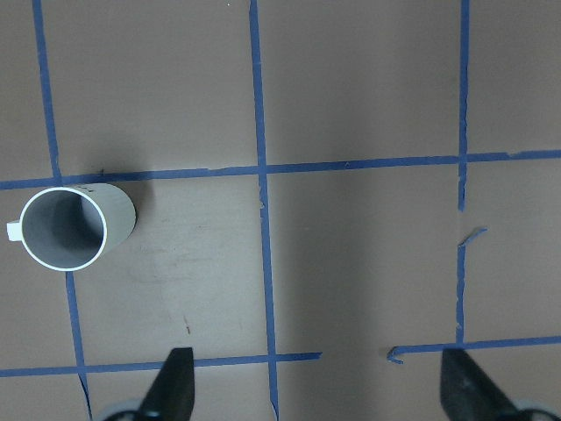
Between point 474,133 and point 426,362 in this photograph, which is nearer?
point 474,133

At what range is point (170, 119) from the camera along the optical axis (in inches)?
18.46

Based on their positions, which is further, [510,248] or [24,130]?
[510,248]

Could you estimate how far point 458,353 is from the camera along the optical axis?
13.7cm

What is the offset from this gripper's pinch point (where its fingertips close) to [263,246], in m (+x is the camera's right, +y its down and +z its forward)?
(-0.036, -0.015, 0.332)

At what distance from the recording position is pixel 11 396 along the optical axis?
0.511m

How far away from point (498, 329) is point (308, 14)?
44.8cm

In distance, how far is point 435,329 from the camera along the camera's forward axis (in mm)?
513

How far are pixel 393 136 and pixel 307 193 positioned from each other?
121 mm

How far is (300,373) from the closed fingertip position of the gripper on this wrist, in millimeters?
386

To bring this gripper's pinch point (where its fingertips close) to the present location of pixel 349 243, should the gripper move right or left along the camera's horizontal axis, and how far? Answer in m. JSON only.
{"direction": "right", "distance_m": 0.068}

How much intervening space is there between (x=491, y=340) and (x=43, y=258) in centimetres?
52.9

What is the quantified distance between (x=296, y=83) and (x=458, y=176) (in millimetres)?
221

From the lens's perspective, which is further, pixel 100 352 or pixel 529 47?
pixel 100 352

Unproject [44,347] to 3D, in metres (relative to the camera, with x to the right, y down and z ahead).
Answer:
(-0.297, 0.169, 0.504)

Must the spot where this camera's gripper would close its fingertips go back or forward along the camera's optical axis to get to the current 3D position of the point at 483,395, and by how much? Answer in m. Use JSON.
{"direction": "back", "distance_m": 0.045}

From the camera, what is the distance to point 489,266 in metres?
0.503

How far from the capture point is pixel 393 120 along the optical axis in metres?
0.475

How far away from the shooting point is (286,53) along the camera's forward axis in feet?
1.513

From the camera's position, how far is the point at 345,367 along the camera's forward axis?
517 mm

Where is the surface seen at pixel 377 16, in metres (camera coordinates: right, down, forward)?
(0.106, -0.221, 0.457)

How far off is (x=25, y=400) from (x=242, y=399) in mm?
274

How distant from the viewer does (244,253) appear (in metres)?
0.493

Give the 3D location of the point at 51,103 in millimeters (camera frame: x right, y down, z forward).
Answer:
(-264, -125, 463)

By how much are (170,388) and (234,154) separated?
14.89 inches
